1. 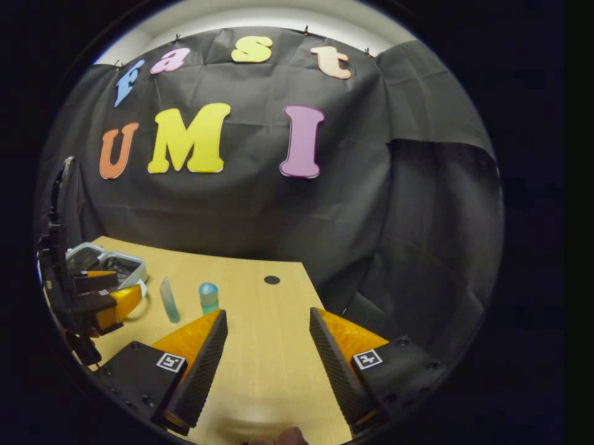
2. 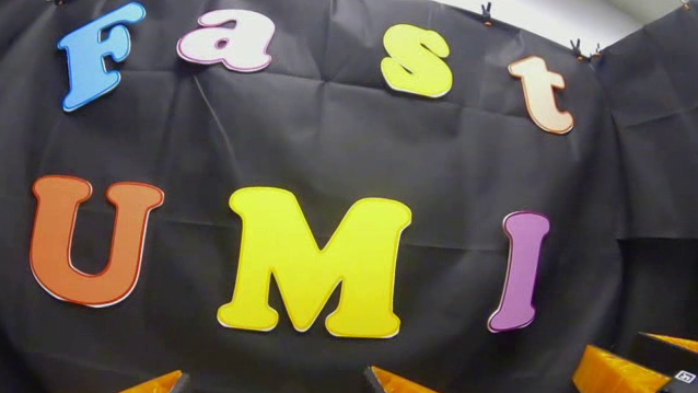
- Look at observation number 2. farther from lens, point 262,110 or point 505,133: point 505,133
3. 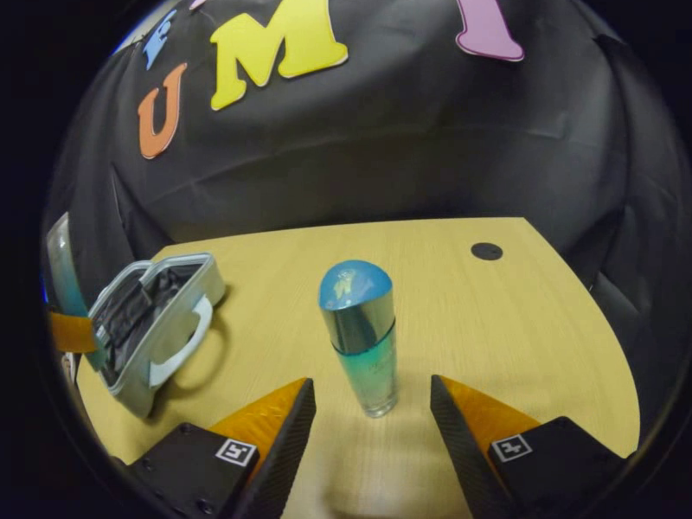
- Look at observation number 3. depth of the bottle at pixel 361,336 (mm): 127
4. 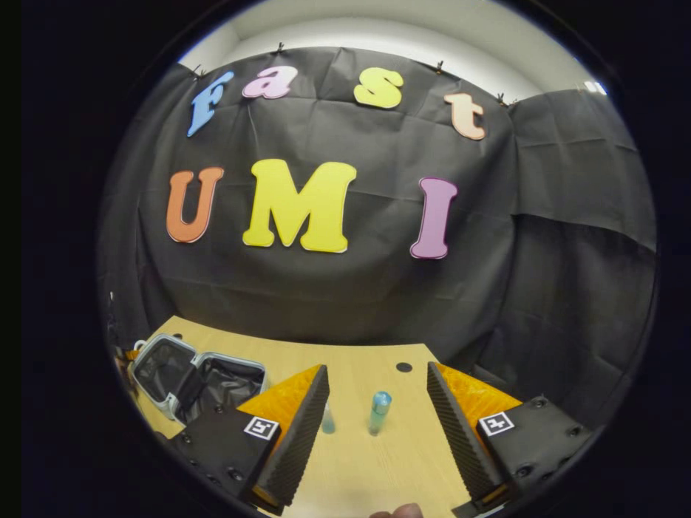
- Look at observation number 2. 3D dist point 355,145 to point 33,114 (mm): 760
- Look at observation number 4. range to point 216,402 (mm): 384
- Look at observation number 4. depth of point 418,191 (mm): 711
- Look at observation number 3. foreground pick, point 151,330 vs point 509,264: point 151,330
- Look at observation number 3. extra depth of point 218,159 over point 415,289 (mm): 212
